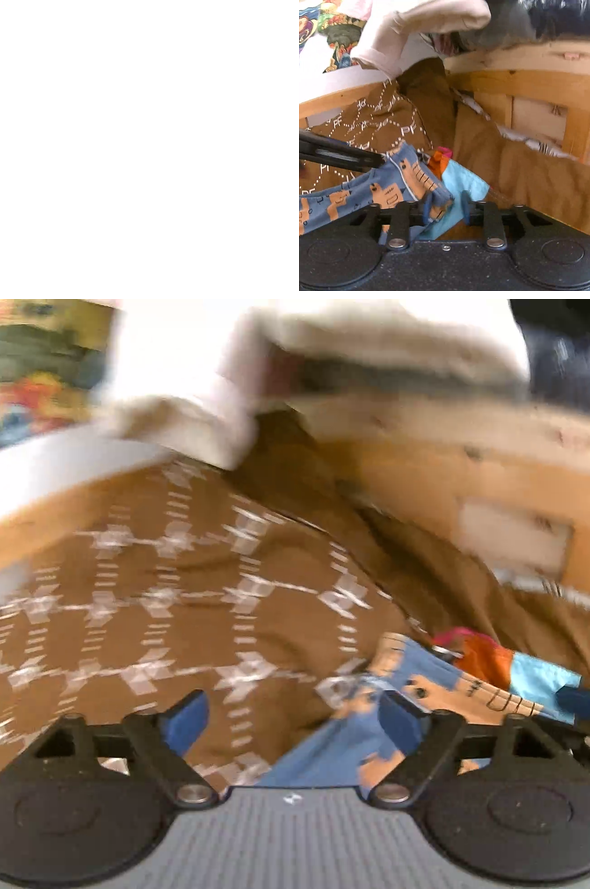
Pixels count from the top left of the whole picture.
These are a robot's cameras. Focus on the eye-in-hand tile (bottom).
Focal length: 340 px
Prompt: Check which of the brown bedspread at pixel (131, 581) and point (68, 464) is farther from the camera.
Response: Farther: point (68, 464)

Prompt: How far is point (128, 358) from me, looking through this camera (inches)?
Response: About 7.6 inches from the camera.

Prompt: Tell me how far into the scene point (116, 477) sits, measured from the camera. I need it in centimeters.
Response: It's 36.9 centimeters away.

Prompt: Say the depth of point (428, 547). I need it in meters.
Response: Roughly 0.274 meters.

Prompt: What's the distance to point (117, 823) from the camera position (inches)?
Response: I'd estimate 1.7 inches.

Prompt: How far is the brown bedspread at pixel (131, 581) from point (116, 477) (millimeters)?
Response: Estimated: 181 millimeters.

